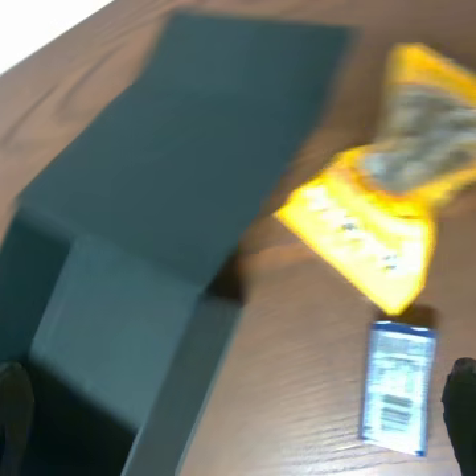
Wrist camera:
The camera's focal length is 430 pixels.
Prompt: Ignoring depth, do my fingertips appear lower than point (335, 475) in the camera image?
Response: No.

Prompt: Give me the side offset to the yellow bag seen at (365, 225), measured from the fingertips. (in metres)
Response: Best guess: 0.08 metres right.

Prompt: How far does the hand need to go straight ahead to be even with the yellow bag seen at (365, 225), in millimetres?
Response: Roughly 187 millimetres ahead of the tips.

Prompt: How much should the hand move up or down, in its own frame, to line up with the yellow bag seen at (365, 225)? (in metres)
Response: It's 0.04 metres down.

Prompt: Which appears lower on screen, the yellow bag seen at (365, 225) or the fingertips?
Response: In the picture, the fingertips appear lower than the yellow bag seen at (365, 225).

